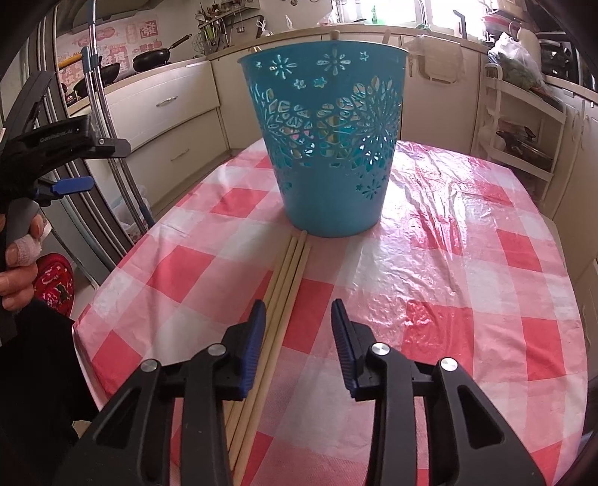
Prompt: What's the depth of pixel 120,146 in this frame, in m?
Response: The depth is 0.141 m.

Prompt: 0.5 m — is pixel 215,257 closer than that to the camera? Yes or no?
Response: Yes

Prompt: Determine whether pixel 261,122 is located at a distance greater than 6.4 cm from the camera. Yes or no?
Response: Yes

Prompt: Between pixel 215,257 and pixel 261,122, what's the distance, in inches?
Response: Around 4.9 in.

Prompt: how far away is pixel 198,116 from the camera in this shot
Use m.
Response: Roughly 1.114 m.

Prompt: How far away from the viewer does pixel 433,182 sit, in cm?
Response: Its depth is about 25.5 cm.

